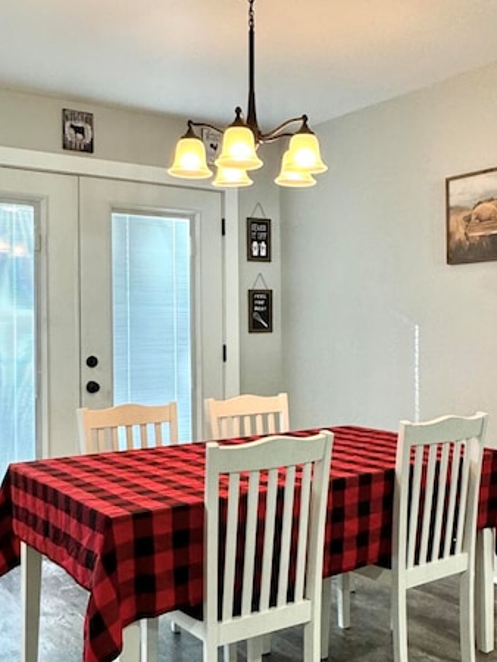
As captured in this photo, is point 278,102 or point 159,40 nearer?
point 159,40

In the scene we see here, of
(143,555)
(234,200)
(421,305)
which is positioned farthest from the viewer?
(234,200)

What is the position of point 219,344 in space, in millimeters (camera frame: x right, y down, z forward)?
(-174, 88, 4715)

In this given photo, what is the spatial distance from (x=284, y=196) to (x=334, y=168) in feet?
1.80

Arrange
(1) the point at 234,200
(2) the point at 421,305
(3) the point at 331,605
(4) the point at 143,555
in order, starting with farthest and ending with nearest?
1. (1) the point at 234,200
2. (2) the point at 421,305
3. (3) the point at 331,605
4. (4) the point at 143,555

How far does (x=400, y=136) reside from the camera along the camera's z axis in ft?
13.2

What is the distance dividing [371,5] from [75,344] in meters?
2.37

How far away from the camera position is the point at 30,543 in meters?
2.39

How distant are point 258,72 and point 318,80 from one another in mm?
318

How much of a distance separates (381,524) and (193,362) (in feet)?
7.88

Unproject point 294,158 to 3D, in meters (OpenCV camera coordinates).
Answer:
(0.17, -0.62, 2.67)

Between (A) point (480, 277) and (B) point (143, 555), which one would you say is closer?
(B) point (143, 555)

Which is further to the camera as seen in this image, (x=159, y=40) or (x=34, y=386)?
(x=34, y=386)

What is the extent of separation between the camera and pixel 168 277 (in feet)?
14.9

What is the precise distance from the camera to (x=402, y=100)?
13.2 feet

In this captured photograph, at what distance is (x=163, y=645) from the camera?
2.92 meters

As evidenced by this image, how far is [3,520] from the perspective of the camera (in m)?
2.58

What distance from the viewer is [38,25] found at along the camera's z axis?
318 cm

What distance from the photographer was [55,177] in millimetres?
4160

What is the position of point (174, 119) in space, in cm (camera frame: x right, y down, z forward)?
(-44, -127, 456)

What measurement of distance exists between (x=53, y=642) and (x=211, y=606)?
1.27 metres

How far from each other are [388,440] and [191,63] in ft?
6.58

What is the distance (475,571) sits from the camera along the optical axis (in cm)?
268
